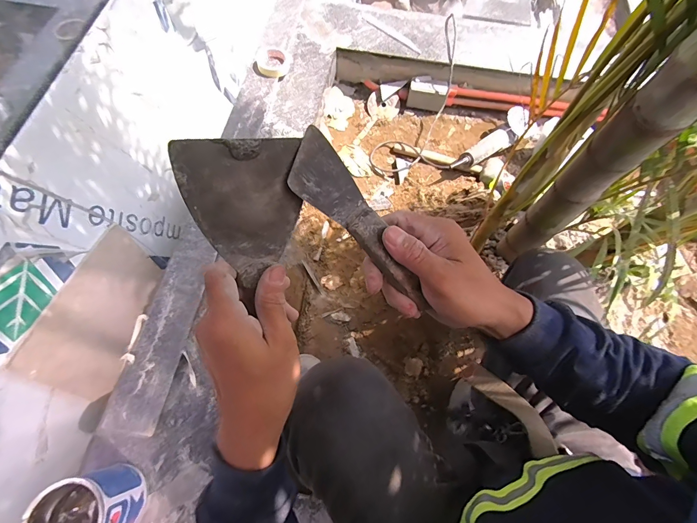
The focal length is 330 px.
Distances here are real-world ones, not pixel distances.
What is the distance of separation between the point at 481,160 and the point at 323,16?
2.281 feet

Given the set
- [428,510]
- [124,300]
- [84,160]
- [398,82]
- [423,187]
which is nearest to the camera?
[428,510]

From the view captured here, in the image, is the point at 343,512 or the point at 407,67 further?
the point at 407,67

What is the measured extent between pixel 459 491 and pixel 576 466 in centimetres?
14.4

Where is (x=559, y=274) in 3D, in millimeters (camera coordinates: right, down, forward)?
(326, 19, 517)

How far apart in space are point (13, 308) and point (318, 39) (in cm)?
104.1

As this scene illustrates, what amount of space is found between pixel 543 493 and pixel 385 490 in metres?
0.131

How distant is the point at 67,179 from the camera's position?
69.6 cm

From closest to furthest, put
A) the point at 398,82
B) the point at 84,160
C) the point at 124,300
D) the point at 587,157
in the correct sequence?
1. the point at 587,157
2. the point at 84,160
3. the point at 124,300
4. the point at 398,82

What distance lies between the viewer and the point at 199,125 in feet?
3.491

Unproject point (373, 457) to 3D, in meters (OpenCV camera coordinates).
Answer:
(0.022, 0.175, 0.298)

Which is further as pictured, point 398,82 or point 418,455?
point 398,82

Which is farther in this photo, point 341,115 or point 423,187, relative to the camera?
point 341,115

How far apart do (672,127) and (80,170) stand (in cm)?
96.9

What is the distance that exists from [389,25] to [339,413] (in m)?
1.207

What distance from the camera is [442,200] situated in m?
0.924

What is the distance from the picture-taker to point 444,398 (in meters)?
0.768

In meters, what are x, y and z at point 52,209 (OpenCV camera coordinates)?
(-0.571, -0.100, 0.645)

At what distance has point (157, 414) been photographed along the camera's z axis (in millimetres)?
598

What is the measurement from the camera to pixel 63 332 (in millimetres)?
680

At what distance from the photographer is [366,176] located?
40.85 inches

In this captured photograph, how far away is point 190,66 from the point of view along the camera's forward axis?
1004mm

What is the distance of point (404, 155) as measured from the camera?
1.063 m
